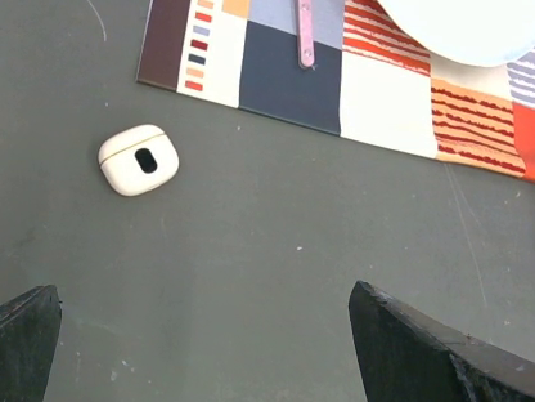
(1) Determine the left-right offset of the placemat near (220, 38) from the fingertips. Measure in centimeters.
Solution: 1.3 cm right
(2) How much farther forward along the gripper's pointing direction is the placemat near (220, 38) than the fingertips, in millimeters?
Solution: 313 mm
